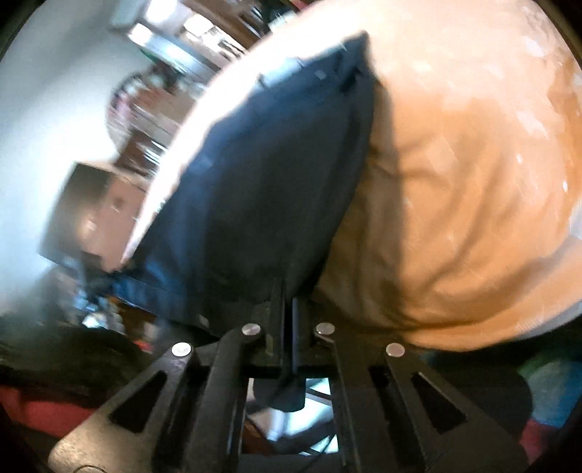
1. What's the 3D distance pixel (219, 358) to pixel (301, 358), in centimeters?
2.9 centimeters
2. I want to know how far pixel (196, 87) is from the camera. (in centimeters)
195.8 centimeters
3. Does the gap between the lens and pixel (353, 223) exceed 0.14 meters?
yes
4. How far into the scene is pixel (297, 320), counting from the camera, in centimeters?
9.3 centimeters
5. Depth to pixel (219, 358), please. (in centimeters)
6.6 centimeters
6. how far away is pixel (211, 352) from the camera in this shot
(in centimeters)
7.2 centimeters
